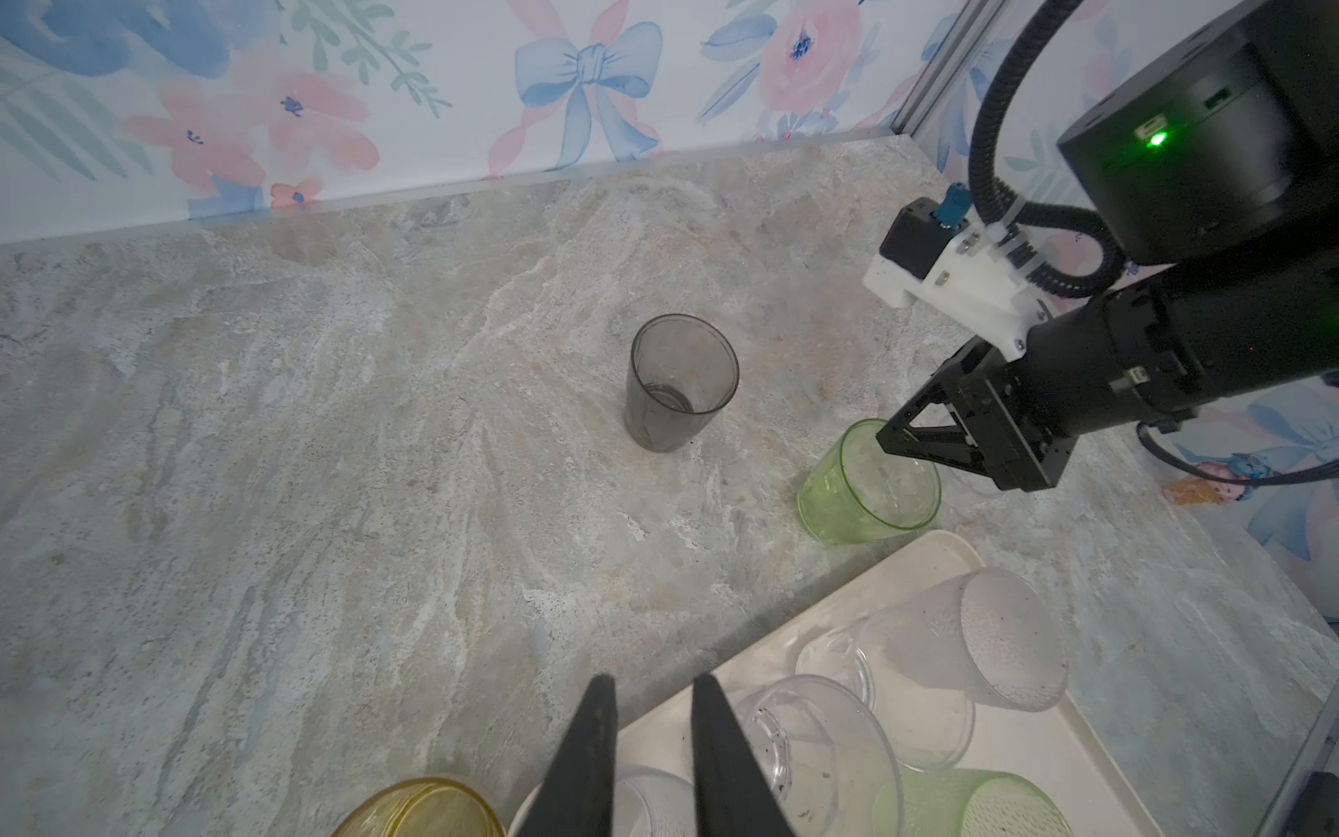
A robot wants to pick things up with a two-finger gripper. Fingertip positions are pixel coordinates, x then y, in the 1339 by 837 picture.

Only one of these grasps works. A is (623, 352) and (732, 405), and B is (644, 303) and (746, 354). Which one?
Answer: A

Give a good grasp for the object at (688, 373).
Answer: [[618, 356], [731, 416]]

